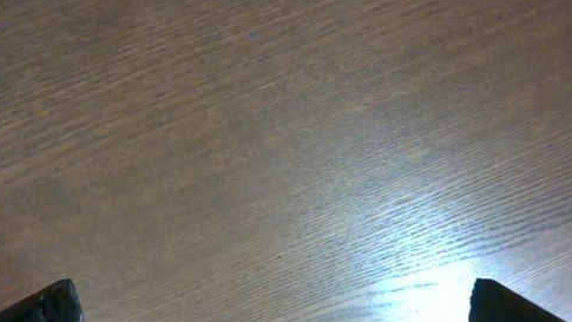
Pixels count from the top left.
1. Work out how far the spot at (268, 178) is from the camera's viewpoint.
Estimated at 23.1 centimeters.
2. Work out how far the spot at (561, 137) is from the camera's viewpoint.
Estimated at 26.4 centimeters.
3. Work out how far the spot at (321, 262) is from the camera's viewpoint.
Estimated at 24.9 centimeters.
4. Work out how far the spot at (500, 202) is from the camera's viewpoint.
Estimated at 26.6 centimeters.
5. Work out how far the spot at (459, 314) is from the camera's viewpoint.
Estimated at 27.8 centimeters.
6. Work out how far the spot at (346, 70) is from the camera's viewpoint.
Estimated at 22.7 centimeters.
